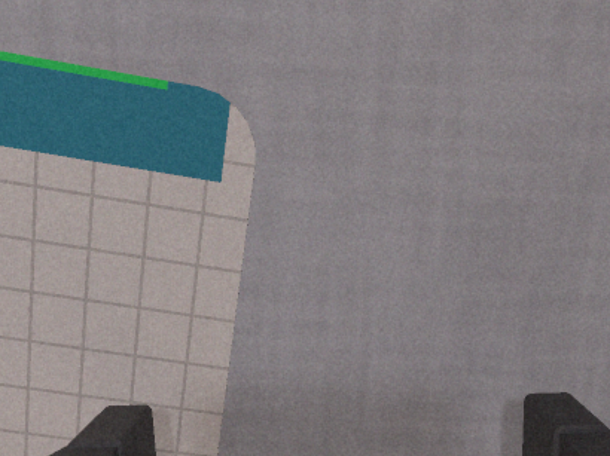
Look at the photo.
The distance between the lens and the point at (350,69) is 4 inches.
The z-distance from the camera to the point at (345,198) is 4 inches.
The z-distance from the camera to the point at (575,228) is 4 inches.
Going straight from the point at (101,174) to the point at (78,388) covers 2 inches.
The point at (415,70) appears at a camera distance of 4 inches.
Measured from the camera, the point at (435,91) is 4 inches away.
